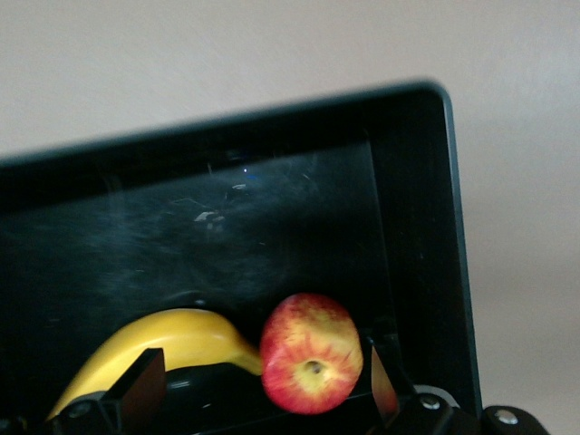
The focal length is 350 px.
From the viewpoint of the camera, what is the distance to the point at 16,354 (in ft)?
0.868

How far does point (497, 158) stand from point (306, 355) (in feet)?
0.703

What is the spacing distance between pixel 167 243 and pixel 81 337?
10.1cm

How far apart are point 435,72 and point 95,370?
322 millimetres

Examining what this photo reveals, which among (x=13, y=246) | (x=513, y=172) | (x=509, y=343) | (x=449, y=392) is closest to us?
(x=449, y=392)

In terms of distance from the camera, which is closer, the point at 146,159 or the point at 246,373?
the point at 146,159

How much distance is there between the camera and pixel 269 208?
26.7 cm

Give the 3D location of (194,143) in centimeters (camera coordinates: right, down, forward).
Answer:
(-5.5, -4.3, 19.6)

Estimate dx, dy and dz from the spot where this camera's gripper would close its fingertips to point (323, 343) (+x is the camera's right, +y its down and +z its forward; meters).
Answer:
(0.030, 0.015, 0.058)

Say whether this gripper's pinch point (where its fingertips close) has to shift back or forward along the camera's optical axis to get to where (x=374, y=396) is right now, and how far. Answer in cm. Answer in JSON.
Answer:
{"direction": "back", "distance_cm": 2.1}

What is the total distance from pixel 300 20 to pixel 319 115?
4.35 inches

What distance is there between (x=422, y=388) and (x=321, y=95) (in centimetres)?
20.2

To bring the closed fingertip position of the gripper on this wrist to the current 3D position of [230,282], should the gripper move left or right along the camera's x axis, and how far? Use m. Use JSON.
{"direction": "left", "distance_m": 0.038}

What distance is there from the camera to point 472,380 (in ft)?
0.641

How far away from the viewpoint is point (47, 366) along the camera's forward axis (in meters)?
0.269

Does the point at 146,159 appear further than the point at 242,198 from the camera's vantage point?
No

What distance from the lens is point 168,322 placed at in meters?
0.244

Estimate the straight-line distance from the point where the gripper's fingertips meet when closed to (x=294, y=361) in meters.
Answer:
0.063

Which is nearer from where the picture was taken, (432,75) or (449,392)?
(449,392)

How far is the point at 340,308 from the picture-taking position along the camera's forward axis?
0.852 feet

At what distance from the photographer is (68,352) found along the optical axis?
26.9 centimetres

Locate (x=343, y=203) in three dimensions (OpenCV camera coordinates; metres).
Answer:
(0.039, -0.014, 0.272)

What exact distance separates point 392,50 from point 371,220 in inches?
5.03

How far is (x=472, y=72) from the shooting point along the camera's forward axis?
0.266m

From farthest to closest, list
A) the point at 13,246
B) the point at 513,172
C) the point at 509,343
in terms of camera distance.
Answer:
the point at 509,343 > the point at 513,172 > the point at 13,246

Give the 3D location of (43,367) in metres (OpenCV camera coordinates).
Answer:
(-0.192, 0.113, 0.269)

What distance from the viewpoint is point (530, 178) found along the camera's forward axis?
286 millimetres
